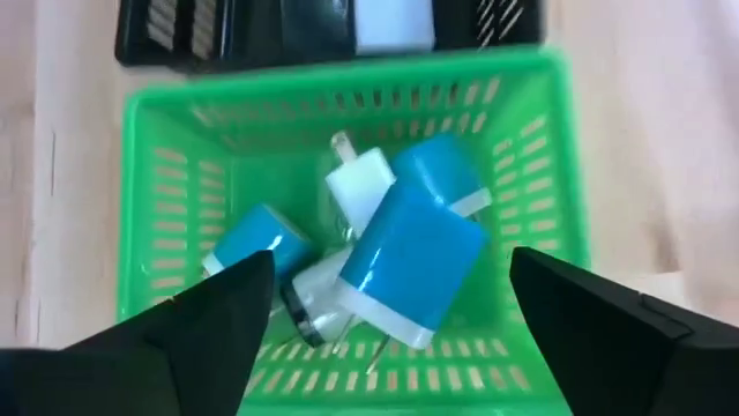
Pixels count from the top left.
The gripper, to aim squarely at the green tray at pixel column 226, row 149, must move in the image up.
The forward distance from the fingertips along the gripper's axis to the green tray is 0.079 m.
Seen from the wrist camera, the green tray is offset from the fingertips by 0.077 m left.
